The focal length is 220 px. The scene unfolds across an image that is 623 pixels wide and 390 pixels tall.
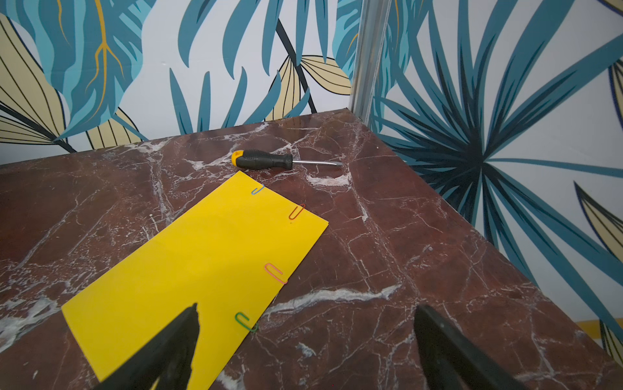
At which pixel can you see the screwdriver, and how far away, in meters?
[266, 159], 0.314 meters

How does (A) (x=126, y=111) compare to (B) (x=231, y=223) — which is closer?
(B) (x=231, y=223)

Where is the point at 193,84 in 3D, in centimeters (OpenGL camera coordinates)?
(-19.2, 17.1, -37.3)

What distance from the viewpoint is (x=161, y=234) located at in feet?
0.808

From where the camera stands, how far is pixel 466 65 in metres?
0.269

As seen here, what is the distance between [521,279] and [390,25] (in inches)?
15.29

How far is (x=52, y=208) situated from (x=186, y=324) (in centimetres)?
32.6

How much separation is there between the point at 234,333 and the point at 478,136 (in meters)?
0.337

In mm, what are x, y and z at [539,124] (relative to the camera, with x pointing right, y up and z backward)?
(231, 62, -215)

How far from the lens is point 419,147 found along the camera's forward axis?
0.368 meters

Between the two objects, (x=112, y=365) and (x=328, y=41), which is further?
(x=328, y=41)

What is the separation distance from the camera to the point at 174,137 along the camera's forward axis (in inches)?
15.10

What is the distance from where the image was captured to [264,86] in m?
0.413

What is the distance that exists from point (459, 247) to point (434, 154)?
154mm

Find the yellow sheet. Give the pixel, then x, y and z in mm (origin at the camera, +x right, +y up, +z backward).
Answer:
(189, 270), at (-116, -73, -218)

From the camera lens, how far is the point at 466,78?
0.273 metres

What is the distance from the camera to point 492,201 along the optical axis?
27.2cm

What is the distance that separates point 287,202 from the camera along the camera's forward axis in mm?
282

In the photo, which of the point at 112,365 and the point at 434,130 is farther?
the point at 434,130
